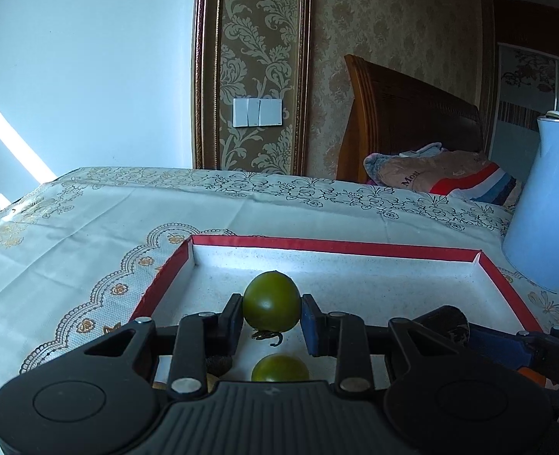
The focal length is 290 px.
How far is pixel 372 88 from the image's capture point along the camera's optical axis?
41.12 inches

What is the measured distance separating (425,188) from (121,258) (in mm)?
928

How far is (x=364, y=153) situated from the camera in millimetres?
1091

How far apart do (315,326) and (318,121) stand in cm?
108.1

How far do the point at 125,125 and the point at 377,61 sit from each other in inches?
43.72

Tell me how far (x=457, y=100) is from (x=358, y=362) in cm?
222.1

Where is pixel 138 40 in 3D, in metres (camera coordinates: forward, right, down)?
(0.604, -0.385, -0.521)

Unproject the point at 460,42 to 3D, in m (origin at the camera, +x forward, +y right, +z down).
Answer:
(1.526, 1.384, -1.402)

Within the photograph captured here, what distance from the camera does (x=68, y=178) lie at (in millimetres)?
524

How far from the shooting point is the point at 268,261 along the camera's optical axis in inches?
10.75

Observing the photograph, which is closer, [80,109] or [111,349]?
[111,349]

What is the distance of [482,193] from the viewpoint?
1.130 meters

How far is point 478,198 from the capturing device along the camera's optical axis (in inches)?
41.91

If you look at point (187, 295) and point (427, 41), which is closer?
point (187, 295)

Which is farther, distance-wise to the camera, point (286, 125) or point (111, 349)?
point (286, 125)

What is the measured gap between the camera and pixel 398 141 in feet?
3.925

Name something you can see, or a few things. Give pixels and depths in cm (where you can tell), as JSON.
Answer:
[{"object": "green tomato", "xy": [271, 297], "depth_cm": 14.1}, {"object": "red-rimmed tray", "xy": [336, 246], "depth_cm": 27.1}, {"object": "patterned tablecloth", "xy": [102, 214], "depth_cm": 37.1}, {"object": "tall pale blue jug", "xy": [544, 206]}]

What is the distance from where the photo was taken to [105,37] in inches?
21.72
